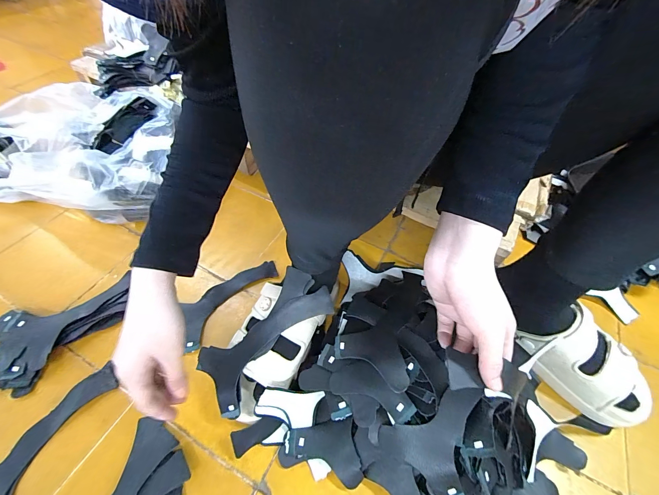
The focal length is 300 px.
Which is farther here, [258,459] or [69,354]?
[69,354]

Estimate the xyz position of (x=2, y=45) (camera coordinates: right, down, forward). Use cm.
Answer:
(-123.0, -75.9, 111.5)

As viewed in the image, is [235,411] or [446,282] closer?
[446,282]

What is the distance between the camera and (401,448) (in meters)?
0.340

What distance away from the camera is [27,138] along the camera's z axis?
0.566 meters

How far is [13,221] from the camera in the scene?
0.573 metres

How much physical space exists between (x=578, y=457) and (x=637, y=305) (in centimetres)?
30.4

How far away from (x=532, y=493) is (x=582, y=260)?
27.9 centimetres

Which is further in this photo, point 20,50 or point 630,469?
point 20,50

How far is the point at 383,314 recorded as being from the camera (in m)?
0.398

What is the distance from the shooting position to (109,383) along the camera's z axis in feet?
1.339

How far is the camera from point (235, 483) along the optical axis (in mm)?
350

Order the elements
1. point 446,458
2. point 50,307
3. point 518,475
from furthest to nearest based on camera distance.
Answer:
point 50,307 → point 518,475 → point 446,458

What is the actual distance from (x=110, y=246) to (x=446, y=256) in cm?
57.4

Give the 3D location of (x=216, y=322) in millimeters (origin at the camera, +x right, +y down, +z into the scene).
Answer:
(-181, 120, 472)

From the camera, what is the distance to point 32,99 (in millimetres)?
606

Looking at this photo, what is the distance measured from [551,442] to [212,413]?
44.0cm

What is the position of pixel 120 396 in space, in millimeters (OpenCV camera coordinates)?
(-281, 201, 399)

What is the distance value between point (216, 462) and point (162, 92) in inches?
26.74

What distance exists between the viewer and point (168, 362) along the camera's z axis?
0.292 meters

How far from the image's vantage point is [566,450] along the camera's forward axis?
0.377 m

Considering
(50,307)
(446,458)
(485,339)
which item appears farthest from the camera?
(50,307)

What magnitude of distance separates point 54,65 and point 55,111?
1.042 metres
